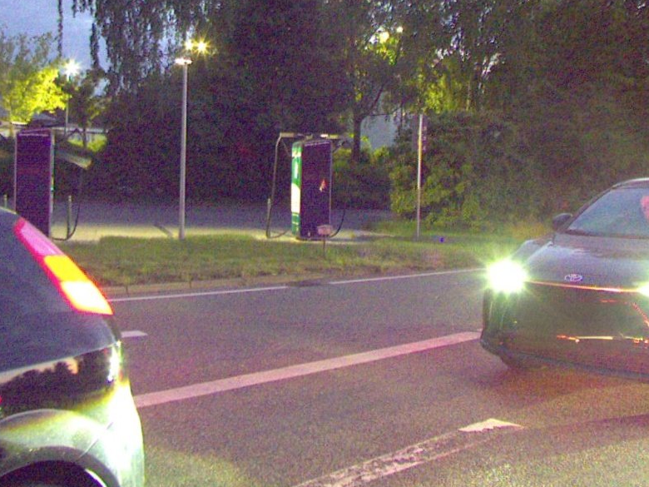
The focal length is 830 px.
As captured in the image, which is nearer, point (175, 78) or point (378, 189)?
point (175, 78)

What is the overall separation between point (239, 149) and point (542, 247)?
29.5 meters

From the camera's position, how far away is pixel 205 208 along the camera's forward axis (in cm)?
3294

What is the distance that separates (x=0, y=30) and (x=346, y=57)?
43362 mm

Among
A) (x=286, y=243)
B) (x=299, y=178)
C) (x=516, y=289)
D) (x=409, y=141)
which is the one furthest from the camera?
(x=409, y=141)

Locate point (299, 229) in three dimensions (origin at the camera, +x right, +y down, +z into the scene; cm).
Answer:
(-59, -30, 1866)

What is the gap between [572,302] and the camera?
242 inches

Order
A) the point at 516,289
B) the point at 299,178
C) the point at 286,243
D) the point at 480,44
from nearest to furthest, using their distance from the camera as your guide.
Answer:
1. the point at 516,289
2. the point at 286,243
3. the point at 299,178
4. the point at 480,44

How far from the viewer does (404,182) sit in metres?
24.5

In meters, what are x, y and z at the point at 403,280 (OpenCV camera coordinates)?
(1.18, 0.53, 13.17)

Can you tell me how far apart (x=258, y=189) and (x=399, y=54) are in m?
13.7

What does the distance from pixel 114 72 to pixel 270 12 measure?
7.85m

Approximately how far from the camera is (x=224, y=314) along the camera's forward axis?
9344 mm

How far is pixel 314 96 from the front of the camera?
37497 millimetres

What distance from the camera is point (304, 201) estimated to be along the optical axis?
18653 mm

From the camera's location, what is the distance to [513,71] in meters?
55.5

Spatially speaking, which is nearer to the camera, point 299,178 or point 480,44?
point 299,178

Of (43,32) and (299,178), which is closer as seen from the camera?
(299,178)

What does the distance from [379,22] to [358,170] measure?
305 inches

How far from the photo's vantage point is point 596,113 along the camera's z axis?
29597 millimetres

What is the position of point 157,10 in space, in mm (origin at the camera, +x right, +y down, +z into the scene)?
(-6549, -8785, 31413)

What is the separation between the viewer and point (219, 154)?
1389 inches

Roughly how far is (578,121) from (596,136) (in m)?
0.73
